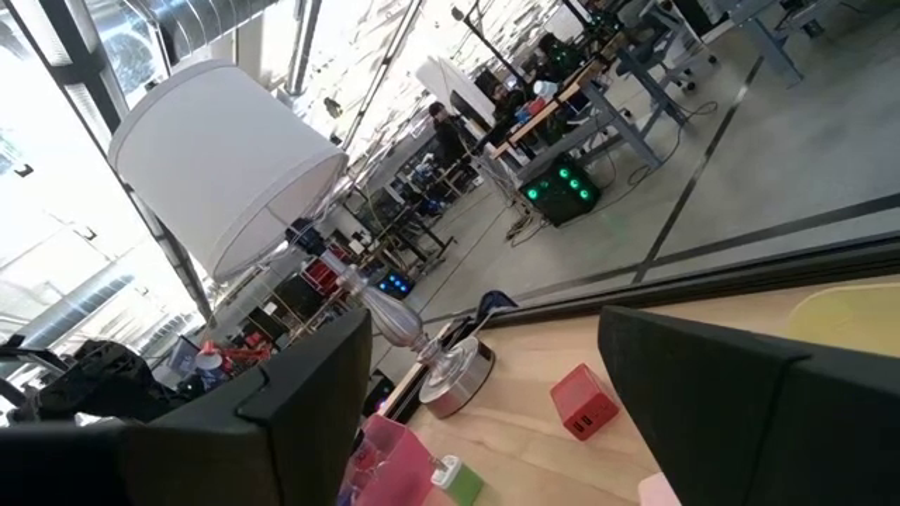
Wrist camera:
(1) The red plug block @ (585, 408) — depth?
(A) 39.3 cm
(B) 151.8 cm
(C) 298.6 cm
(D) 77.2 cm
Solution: (A) 39.3 cm
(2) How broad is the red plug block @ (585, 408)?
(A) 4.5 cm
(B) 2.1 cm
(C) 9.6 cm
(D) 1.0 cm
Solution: (A) 4.5 cm
